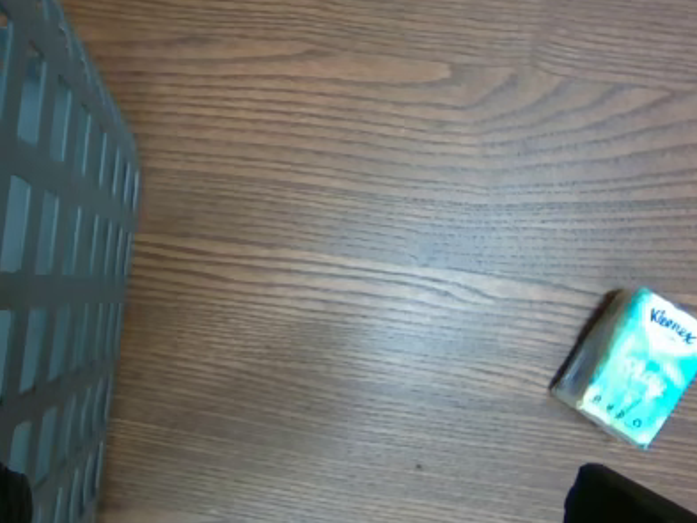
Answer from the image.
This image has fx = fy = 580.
The photo places the spot at [540, 252] at a depth of 14 in.
For the spot at [43, 472] versus the spot at [350, 316], closer to the camera is the spot at [43, 472].
By my estimate, the spot at [297, 48] is 14 in from the camera.
